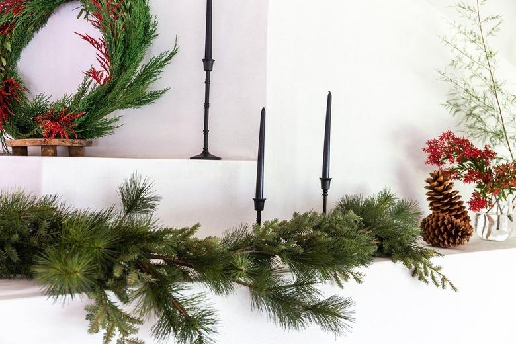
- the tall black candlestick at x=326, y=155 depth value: 2.14 metres.
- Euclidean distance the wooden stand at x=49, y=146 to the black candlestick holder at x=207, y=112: 0.44 metres.
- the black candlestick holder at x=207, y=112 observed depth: 2.21 metres.
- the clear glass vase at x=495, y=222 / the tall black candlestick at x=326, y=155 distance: 0.61 metres.
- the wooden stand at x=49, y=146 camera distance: 2.18 metres.
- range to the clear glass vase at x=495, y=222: 2.38 metres.
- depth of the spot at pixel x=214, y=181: 2.17 metres.
